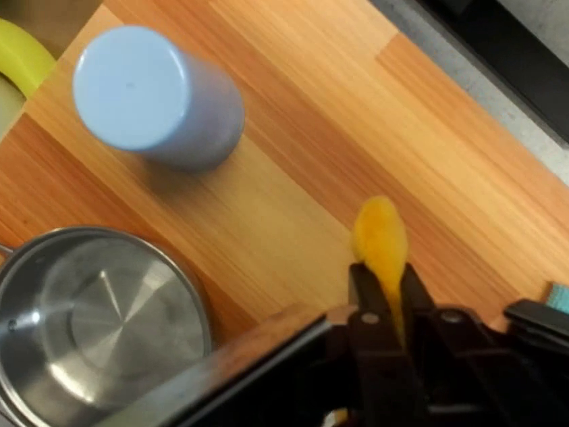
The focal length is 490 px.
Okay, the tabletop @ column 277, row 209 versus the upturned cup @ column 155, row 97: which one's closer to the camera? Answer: the upturned cup
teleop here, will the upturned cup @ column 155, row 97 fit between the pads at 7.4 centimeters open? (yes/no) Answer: yes
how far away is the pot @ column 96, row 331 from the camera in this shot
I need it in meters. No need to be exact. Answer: about 0.23 meters
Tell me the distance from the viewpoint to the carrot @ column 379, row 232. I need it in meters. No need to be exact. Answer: about 0.18 meters
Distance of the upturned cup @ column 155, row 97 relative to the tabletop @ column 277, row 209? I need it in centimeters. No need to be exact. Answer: about 8 centimeters
